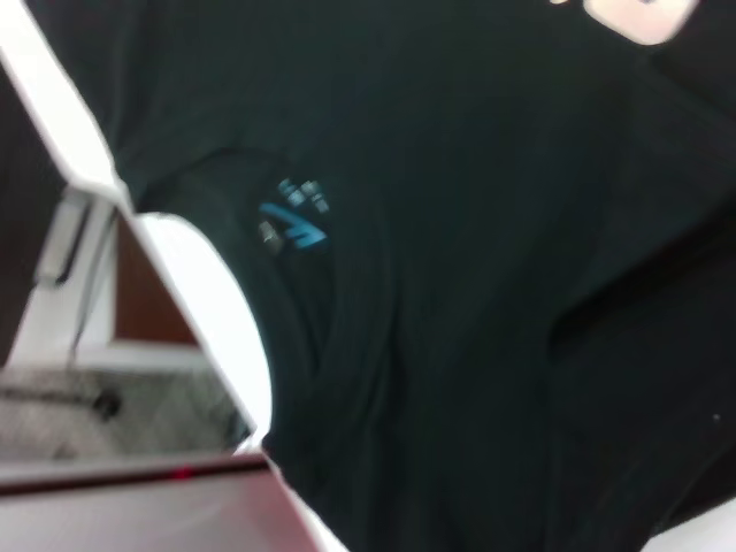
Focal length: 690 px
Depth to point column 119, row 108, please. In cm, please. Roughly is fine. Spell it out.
forty centimetres
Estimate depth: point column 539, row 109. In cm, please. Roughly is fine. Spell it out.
thirty-one centimetres
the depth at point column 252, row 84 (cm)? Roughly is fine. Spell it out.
thirty-seven centimetres
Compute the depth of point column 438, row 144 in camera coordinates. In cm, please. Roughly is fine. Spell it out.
thirty-three centimetres
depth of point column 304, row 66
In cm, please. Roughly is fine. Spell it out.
thirty-six centimetres
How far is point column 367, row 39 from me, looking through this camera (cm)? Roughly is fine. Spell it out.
thirty-five centimetres
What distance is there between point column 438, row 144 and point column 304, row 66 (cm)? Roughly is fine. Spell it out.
nine centimetres
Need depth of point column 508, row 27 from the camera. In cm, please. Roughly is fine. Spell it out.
thirty-three centimetres
